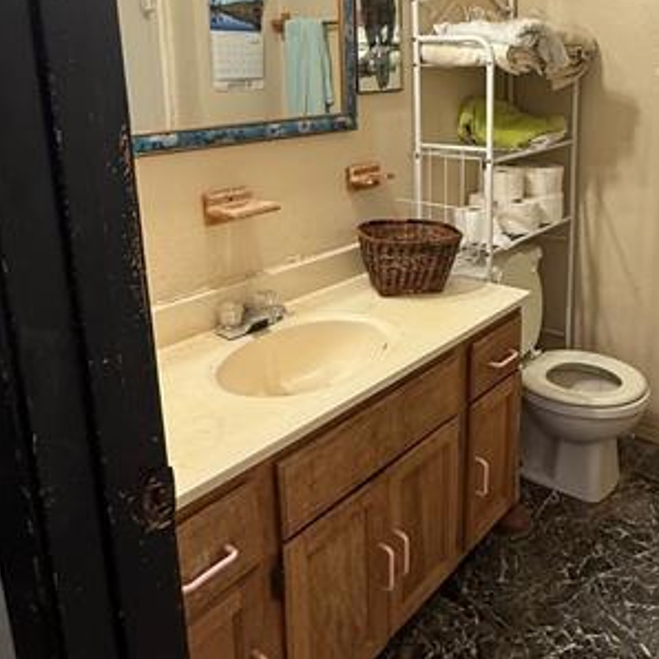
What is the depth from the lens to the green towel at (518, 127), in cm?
225.2
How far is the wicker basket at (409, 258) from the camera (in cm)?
178.4
